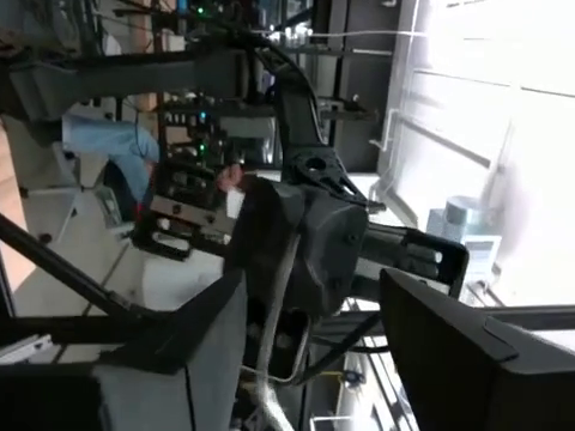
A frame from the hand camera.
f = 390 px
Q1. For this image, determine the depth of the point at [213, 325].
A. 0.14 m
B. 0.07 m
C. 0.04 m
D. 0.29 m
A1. B. 0.07 m

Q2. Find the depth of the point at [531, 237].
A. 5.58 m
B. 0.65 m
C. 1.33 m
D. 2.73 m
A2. D. 2.73 m

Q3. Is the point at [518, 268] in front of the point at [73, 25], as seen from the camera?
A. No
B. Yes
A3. A. No

